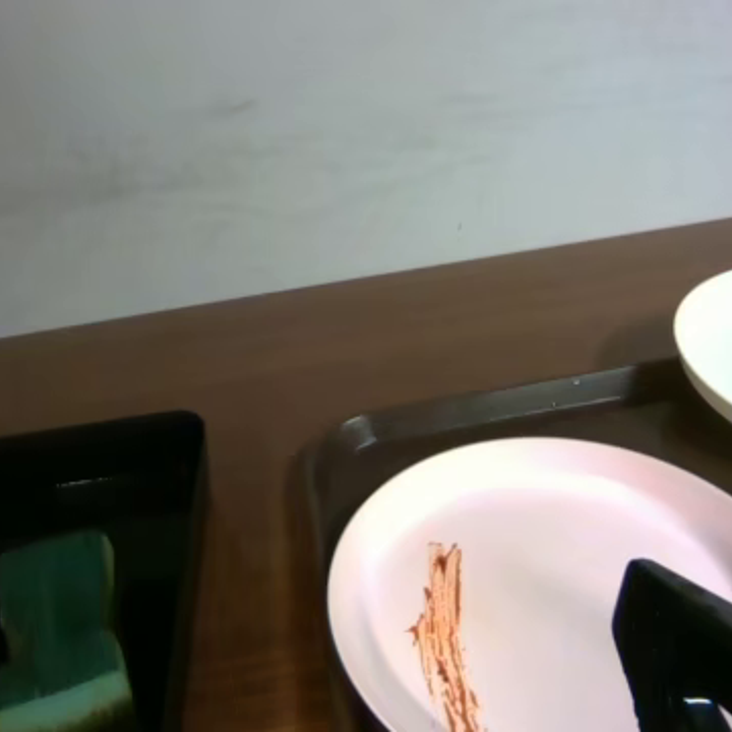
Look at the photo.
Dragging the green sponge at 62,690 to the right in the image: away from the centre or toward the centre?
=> Toward the centre.
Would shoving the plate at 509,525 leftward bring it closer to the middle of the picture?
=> Yes.
